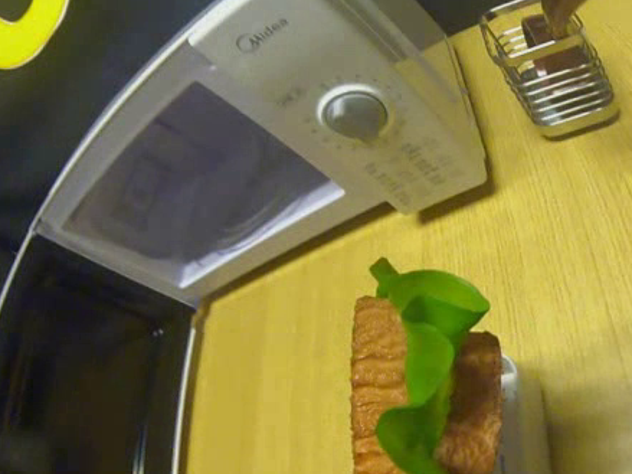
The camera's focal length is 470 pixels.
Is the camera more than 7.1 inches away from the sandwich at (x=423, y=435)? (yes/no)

no

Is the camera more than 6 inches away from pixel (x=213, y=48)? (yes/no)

yes

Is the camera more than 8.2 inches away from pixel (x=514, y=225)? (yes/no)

yes

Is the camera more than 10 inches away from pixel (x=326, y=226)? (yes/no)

yes

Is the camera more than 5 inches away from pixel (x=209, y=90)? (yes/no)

yes

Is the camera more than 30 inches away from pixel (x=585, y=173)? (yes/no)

no

